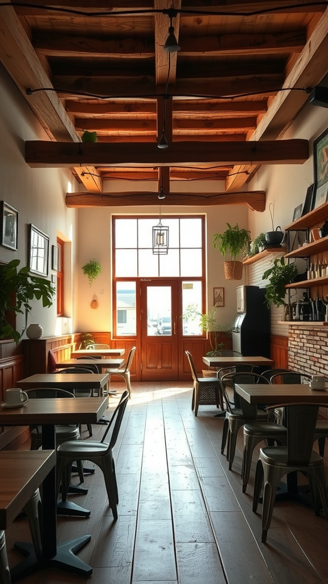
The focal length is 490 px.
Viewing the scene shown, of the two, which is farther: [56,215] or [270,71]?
[56,215]

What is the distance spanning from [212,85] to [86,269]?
5132mm

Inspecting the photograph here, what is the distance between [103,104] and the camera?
7.23m

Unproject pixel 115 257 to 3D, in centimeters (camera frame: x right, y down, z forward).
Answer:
(-108, -76, 1082)

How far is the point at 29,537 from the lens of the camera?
3076 millimetres

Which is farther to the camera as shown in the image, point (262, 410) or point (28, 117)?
point (28, 117)

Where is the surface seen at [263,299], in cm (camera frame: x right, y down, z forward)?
(179, 13, 877)

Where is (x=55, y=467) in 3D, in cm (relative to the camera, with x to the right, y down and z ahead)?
(-67, 109, 304)

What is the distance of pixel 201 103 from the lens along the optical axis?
23.7 ft

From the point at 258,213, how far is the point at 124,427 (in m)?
5.48

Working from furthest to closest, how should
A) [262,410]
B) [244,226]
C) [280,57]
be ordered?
[244,226] > [280,57] > [262,410]

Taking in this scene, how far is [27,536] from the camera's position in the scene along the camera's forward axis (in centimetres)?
309

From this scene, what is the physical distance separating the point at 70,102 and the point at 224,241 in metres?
3.75

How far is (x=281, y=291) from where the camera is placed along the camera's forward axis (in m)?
6.73

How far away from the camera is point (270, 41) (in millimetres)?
5383

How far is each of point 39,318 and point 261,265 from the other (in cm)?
425

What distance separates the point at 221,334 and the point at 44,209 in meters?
4.83

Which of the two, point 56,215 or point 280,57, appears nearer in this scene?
point 280,57

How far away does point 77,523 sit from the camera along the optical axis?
3.26 metres

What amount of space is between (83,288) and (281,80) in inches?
237

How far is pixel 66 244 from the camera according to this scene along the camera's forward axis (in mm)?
9766

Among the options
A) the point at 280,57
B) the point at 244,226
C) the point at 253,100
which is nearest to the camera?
the point at 280,57

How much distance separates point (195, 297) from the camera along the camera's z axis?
425 inches
